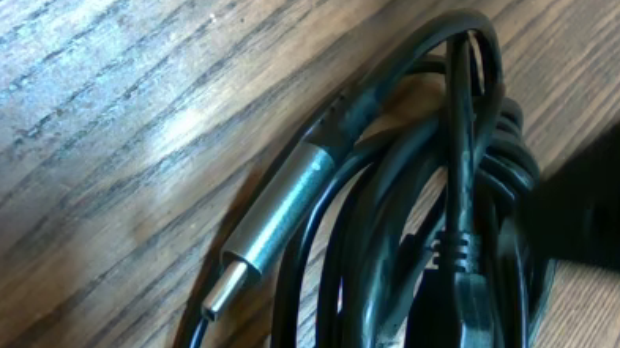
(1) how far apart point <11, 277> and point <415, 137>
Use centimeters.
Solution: 8.6 cm or so.
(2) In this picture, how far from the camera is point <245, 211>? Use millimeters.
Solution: It's roughly 123 mm from the lens.
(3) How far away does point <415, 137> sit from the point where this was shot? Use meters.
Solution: Point <415, 137> sits about 0.114 m away.
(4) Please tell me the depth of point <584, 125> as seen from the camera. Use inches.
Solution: 7.2 in from the camera.
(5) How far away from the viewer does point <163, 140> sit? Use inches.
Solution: About 4.5 in.
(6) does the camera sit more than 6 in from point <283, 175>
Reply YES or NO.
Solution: NO.
